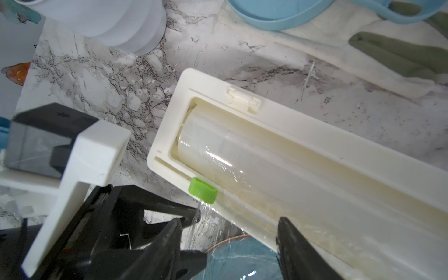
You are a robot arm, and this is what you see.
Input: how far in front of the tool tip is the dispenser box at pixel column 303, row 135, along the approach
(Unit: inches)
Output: 1.5
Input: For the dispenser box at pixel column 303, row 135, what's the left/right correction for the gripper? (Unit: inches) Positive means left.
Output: -2.1
